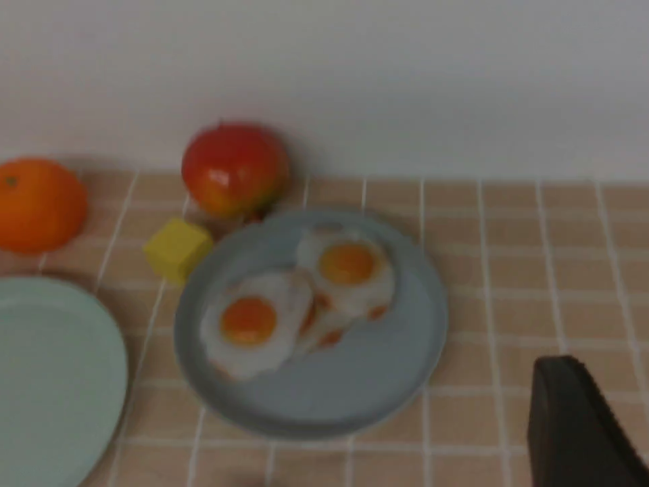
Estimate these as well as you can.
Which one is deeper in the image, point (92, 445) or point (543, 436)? Point (92, 445) is more distant.
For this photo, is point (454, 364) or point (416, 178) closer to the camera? Point (454, 364) is closer to the camera.
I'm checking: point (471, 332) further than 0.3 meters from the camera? Yes.
